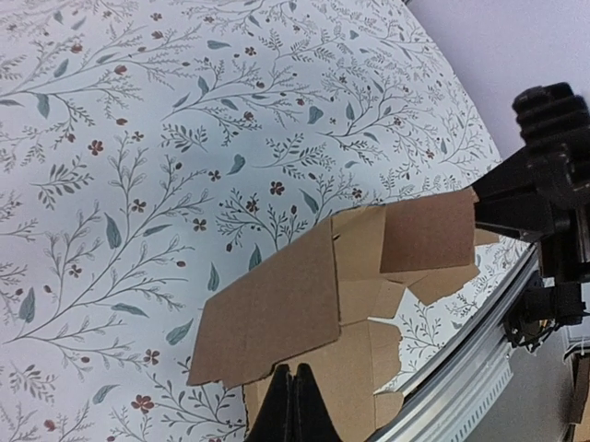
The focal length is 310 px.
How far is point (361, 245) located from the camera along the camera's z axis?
0.508 ft

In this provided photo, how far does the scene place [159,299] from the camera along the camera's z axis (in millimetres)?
260

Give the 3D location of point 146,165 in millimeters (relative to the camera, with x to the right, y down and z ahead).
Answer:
(-146, -51, 288)

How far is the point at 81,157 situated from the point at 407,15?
0.728 metres

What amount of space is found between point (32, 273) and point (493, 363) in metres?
0.626

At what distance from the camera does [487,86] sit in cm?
60.1

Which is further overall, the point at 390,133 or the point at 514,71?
the point at 514,71

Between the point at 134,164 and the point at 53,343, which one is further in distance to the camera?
the point at 134,164

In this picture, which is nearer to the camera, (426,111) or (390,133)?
(390,133)

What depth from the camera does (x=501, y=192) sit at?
0.142 m

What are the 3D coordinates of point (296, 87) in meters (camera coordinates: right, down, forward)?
(0.005, -0.170, 0.393)

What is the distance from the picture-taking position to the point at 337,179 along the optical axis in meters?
0.375

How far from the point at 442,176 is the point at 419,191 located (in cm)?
6.9

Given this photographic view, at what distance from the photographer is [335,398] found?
0.260 meters

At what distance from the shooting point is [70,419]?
0.627 ft

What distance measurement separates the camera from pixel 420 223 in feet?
0.455

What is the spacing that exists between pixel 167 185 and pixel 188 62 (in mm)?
166
